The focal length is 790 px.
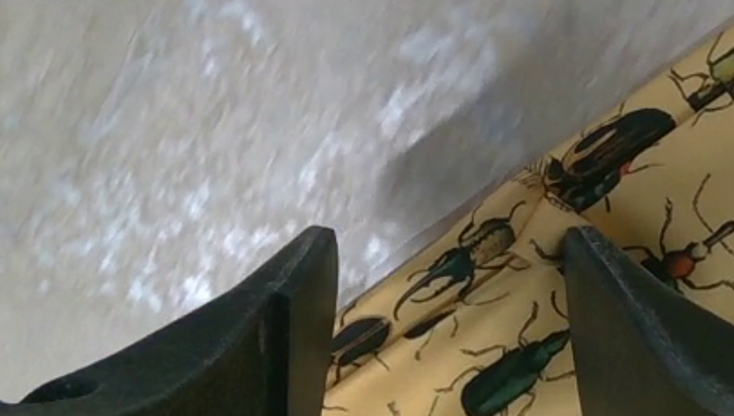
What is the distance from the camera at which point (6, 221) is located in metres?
0.201

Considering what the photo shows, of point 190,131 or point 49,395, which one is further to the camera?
point 190,131

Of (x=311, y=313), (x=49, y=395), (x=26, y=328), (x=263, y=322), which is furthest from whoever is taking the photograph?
(x=26, y=328)

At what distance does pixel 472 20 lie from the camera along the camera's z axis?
0.146 m

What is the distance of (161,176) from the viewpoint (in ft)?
0.595

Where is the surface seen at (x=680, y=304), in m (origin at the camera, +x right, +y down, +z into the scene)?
(0.041, 0.013, 0.099)

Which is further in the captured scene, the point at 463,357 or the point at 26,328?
the point at 26,328

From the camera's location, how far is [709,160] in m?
0.132

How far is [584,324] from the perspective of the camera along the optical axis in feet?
0.415

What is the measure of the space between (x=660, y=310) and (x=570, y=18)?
0.063 metres

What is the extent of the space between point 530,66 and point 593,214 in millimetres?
30

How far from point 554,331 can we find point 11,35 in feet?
0.443

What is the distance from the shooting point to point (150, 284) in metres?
0.193

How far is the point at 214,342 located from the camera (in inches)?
3.66

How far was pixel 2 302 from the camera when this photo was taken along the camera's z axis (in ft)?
0.690

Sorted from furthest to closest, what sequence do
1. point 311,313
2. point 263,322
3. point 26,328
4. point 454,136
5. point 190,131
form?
point 26,328, point 190,131, point 454,136, point 311,313, point 263,322

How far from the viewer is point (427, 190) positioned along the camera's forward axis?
0.161 meters

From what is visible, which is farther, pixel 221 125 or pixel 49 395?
pixel 221 125

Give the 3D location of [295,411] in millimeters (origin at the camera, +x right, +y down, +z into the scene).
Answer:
(-10, 28, 113)

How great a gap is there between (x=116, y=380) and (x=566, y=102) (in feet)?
0.316

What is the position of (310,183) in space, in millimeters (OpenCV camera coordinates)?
(-12, -5, 169)

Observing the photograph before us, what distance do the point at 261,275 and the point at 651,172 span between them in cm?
7.0
